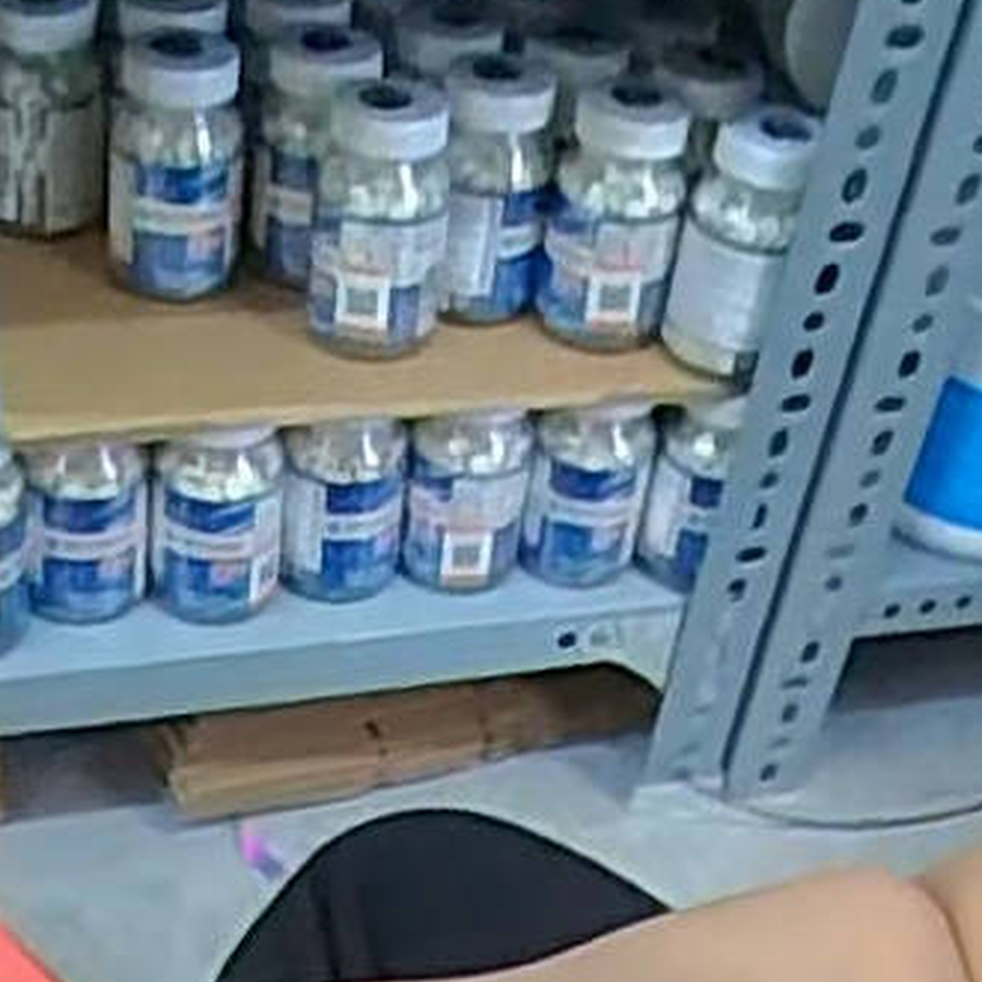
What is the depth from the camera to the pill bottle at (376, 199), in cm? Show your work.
Edges: (392, 75), (367, 357)
Real size across the line of sight ≈ 10.5 cm
Size in the image = √((392 − 367)² + (357 − 75)²) = 283 px
Focal length ≈ 1830 px
Distance = focal length × real size ÷ size in the image = 1830 × 10.5 ÷ 283 = 67.9 cm
